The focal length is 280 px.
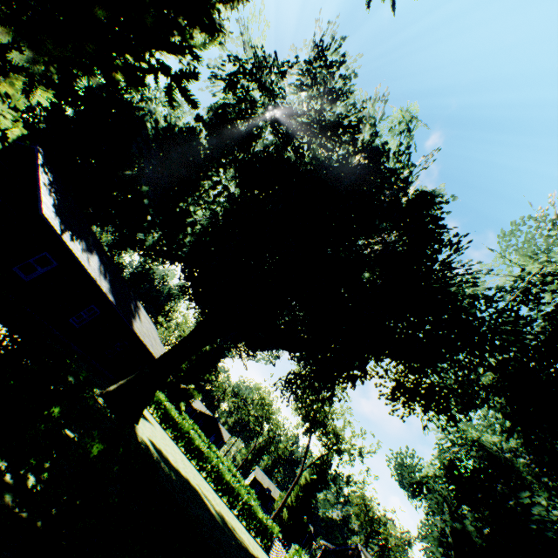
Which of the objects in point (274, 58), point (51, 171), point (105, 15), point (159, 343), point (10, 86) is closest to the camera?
point (105, 15)

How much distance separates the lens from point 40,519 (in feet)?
13.4

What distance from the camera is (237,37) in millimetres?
16734

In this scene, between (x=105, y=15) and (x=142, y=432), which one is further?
(x=142, y=432)

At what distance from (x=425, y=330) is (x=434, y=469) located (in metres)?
16.9

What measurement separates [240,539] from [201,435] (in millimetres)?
35549

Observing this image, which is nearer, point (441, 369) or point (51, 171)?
point (51, 171)

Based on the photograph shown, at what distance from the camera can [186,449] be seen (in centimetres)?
2858

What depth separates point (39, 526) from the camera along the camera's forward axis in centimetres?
470

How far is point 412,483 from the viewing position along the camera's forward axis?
2748 centimetres

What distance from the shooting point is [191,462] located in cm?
2750

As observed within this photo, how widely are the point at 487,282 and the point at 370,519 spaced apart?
70856 millimetres

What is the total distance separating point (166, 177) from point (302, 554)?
28266 mm

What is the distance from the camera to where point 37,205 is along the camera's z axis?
44.6 ft

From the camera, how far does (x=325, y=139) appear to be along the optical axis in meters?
18.9

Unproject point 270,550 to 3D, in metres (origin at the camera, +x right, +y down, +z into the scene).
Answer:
(-0.74, 24.28, 24.94)

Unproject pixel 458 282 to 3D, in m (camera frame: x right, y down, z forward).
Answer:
(10.96, 0.19, 17.06)

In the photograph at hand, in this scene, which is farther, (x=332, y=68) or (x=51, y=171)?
(x=332, y=68)

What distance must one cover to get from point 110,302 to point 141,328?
5.09 m

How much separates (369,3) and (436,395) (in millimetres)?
18552

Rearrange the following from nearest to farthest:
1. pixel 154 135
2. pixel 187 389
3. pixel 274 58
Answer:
pixel 154 135 → pixel 274 58 → pixel 187 389

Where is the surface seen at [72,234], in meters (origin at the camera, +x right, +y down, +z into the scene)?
(-11.37, -2.48, 15.39)

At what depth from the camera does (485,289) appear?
765 inches
